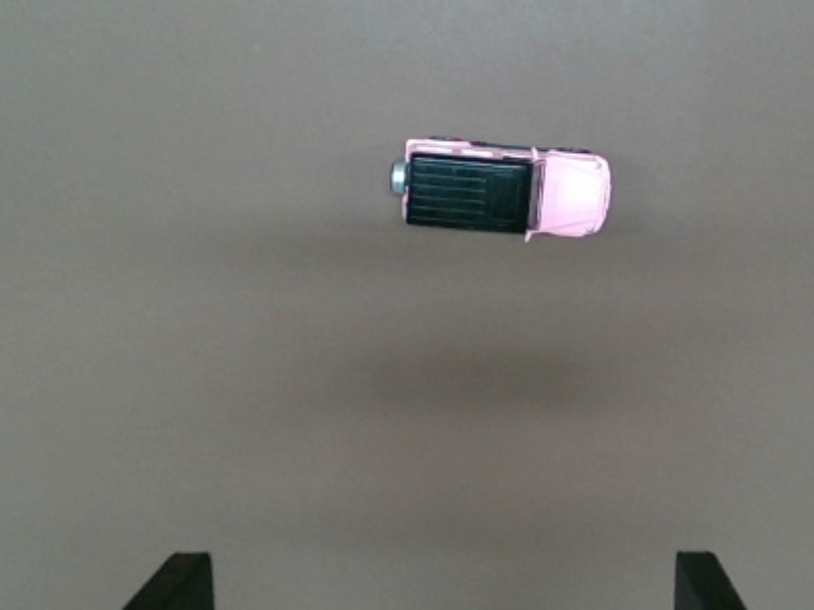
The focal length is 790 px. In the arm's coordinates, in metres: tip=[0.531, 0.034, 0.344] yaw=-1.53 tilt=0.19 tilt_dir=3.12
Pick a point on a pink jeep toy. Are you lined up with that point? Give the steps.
Pink jeep toy: at (507, 192)
Where the gripper would land: (483, 233)
Offset right in the image ~ 0.015 m
Offset up in the image ~ 0.024 m
Image right, in the arm's axes = (cos(yaw), sin(yaw)) = (cos(-1.53), sin(-1.53)) = (0.041, -0.999)
Image up, in the arm's axes = (-sin(yaw), cos(yaw)) = (0.999, 0.041)
Move = offset right * image right + offset up * image up = 0.015 * (0.041, -0.999) + 0.024 * (0.999, 0.041) = (0.025, -0.014) m
New position = tip + move = (0.531, 0.034) + (0.025, -0.014) = (0.556, 0.020) m
Length of the move = sqrt(0.025**2 + (-0.014)**2) = 0.029 m
Lined up (within 0.02 m)? 0.029 >= 0.02, so no
